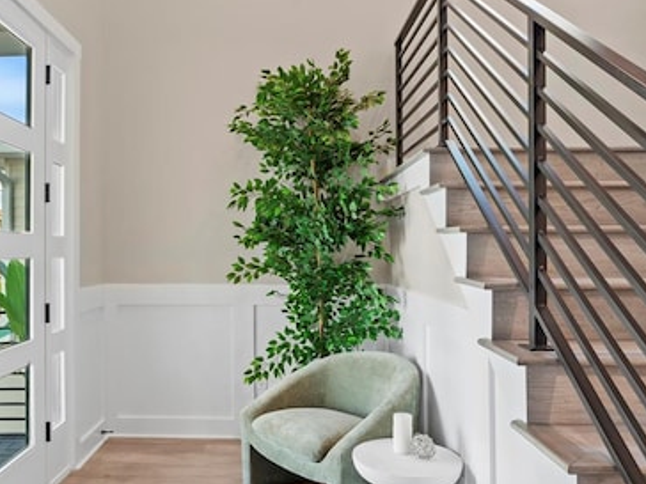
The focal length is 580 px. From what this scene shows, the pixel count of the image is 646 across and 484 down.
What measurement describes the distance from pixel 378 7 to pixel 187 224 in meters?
1.82

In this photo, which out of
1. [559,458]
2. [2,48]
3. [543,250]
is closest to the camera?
[559,458]

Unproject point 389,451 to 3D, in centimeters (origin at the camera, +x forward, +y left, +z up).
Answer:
(225, -24, -80)

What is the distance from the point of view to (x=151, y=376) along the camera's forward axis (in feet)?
11.8

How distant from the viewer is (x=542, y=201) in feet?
5.64

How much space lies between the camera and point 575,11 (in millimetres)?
3840

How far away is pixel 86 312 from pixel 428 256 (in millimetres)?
1925

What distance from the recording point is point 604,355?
5.94 feet

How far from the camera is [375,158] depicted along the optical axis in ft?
12.2

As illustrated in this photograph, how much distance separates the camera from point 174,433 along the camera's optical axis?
3.58m

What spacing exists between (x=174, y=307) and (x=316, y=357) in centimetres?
102

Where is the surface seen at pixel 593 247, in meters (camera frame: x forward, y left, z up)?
(2.24, -0.97, -0.02)

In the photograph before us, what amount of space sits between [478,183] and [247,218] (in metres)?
1.78

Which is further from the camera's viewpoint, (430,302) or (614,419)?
(430,302)

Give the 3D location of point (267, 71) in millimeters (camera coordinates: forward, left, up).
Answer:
(3327, 331, 981)

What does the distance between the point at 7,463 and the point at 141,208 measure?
1727 mm

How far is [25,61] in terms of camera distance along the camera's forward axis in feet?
8.40

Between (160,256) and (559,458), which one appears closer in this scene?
(559,458)

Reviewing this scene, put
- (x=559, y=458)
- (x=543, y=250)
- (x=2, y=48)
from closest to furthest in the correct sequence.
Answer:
(x=559, y=458)
(x=543, y=250)
(x=2, y=48)

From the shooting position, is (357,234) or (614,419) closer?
(614,419)

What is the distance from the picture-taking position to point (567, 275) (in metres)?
1.57

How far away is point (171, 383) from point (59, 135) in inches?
65.6

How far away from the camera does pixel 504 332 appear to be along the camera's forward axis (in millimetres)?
1874
